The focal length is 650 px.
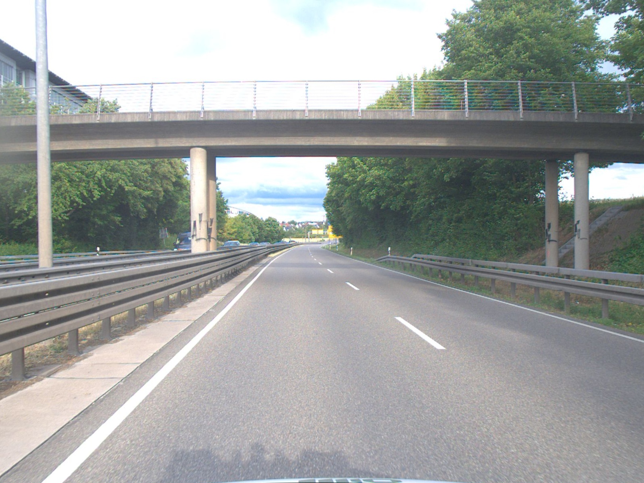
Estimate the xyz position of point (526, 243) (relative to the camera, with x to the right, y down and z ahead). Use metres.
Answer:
(10.12, 0.09, 32.26)

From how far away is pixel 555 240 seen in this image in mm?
30402

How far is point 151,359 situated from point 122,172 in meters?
40.8

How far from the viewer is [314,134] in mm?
23286

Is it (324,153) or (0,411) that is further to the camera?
(324,153)

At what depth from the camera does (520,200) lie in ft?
109

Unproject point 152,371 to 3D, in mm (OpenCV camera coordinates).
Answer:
(-1998, 1458, 7657)

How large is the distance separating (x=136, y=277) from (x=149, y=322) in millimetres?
1675

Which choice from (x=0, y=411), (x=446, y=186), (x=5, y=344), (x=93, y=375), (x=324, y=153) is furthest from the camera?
(x=446, y=186)

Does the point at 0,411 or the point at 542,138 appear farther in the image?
the point at 542,138

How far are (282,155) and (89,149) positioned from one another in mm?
7484

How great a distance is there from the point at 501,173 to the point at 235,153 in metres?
15.3

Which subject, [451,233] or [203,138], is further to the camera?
[451,233]

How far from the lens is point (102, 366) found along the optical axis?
26.0 ft

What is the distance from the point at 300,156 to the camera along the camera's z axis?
2708 cm

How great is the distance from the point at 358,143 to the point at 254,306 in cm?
995

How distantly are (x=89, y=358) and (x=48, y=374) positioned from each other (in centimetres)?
94

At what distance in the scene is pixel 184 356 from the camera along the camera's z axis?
8.58m

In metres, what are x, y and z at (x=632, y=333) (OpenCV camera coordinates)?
(5.31, 1.50, 11.18)

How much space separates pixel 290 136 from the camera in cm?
2331

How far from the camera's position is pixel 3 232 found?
54.0 metres

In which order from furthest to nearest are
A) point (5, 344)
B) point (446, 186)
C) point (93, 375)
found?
point (446, 186) > point (93, 375) > point (5, 344)

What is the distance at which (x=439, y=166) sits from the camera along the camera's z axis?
38242 millimetres
